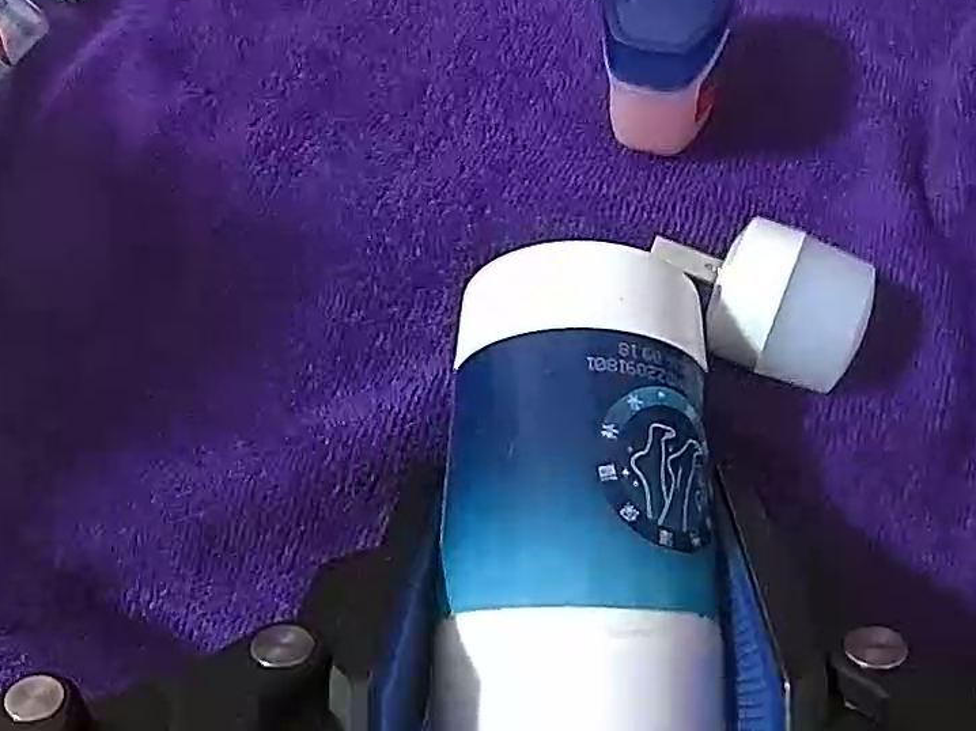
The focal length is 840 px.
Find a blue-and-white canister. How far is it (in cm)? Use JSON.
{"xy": [581, 708], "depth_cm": 8.1}
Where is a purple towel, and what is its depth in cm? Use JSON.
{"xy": [143, 366], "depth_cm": 14.1}
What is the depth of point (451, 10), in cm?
17.6
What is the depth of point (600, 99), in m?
0.162
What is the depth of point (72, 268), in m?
0.152
